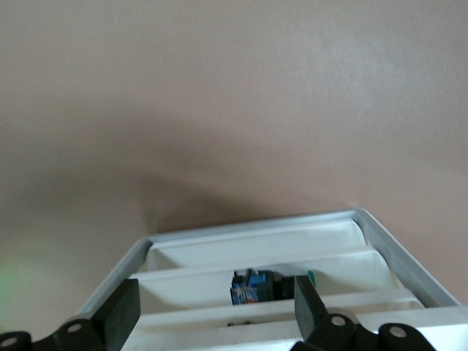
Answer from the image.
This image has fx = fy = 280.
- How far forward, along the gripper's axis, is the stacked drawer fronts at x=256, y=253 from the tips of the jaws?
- The stacked drawer fronts at x=256, y=253 are 6.6 inches ahead.
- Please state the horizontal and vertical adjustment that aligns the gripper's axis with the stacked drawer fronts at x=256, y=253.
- Move 1.3 inches to the right and 1.6 inches down.
